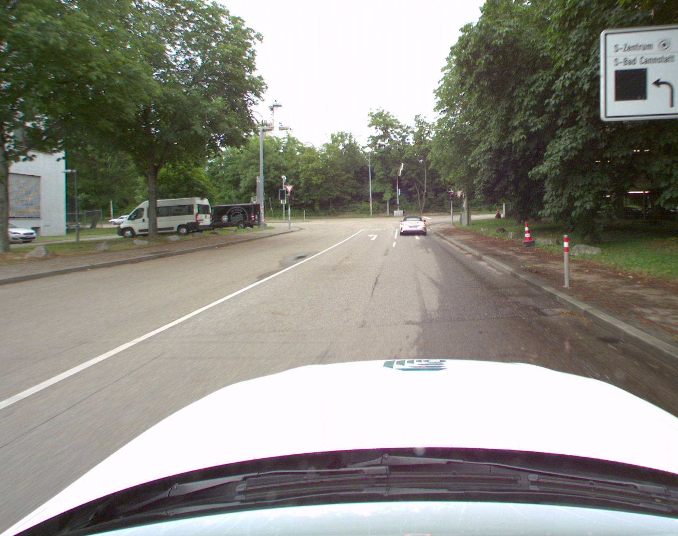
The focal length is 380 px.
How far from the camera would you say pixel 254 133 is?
2431 cm

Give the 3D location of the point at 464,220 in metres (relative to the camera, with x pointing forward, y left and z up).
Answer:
(32.16, -11.02, 4.00)

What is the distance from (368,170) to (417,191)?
915cm

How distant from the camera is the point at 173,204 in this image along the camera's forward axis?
26938mm

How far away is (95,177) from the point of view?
44.2 metres

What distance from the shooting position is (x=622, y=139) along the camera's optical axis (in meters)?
8.77

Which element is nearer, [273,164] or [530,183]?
[530,183]

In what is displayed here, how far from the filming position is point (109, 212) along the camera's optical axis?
222 ft

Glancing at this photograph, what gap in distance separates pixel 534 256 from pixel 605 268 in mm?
2923

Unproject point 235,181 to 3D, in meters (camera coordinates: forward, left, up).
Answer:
(69.41, 17.30, 14.95)

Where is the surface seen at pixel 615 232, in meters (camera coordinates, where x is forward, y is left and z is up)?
(14.05, -11.32, 1.31)

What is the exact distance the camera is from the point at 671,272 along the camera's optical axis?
21.3 feet

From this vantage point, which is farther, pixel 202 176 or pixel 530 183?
pixel 202 176

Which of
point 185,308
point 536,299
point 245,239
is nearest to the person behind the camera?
point 536,299

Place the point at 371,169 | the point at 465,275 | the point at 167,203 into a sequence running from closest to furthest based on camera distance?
the point at 465,275
the point at 167,203
the point at 371,169

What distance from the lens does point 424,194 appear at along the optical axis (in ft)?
193

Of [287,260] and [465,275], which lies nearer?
[465,275]

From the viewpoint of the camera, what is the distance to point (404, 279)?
9079mm

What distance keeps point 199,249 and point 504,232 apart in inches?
606

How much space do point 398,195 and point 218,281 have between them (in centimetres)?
5262

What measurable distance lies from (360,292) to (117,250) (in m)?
14.0

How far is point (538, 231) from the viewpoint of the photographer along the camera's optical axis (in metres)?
17.8

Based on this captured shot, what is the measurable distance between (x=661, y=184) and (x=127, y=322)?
38.6ft
